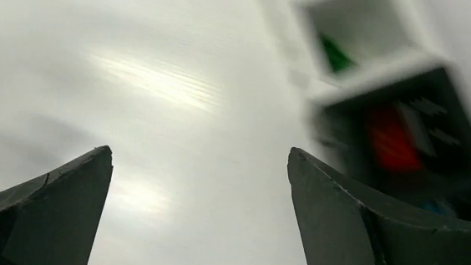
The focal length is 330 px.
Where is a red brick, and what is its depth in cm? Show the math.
Location: (391, 140)
Opposite edges: (373, 149), (408, 134)
Size in pixels = √((408 − 373)² + (149 − 134)²) = 38 px
Actual size ≈ 3.6 cm
Distance from the camera = focal length × actual size ÷ size in pixels = 330 × 3.6 ÷ 38 = 31.3 cm
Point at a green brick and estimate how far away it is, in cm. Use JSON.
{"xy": [337, 53], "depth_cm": 35.2}
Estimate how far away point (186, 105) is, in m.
0.43
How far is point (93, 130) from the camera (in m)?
0.45
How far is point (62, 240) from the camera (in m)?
0.10
